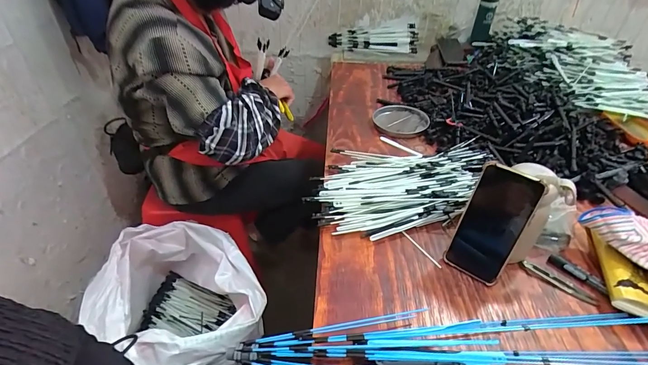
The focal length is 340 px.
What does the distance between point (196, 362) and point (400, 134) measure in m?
0.650

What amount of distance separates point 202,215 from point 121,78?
41.3cm

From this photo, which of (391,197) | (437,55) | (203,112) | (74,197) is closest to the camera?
(391,197)

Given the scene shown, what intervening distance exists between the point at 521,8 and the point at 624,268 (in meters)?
1.197

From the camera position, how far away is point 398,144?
754mm

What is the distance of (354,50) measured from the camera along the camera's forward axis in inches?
48.05

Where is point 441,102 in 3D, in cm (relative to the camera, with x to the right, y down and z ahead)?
(30.8, -21.1, 88.4)

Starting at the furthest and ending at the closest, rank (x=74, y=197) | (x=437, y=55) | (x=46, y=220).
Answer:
(x=437, y=55) → (x=74, y=197) → (x=46, y=220)

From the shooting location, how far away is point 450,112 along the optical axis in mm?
808

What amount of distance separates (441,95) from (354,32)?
490mm

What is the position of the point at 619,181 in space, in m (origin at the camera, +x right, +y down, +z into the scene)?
(0.562, -0.002, 0.642)

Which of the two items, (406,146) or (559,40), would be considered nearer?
(406,146)

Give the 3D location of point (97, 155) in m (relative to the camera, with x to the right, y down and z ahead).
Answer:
(-0.720, -0.087, 1.074)

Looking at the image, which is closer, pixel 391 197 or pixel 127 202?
pixel 391 197

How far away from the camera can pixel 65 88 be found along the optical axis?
2.953 ft

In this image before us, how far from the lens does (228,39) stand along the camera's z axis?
821mm

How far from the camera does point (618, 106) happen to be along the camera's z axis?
2.846 ft

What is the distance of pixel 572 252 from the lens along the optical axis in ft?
1.751

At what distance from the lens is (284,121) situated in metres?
1.496

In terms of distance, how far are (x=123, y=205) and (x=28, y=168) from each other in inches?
15.98

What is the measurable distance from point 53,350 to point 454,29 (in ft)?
4.812

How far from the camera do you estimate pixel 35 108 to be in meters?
0.823

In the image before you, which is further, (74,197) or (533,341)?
(74,197)
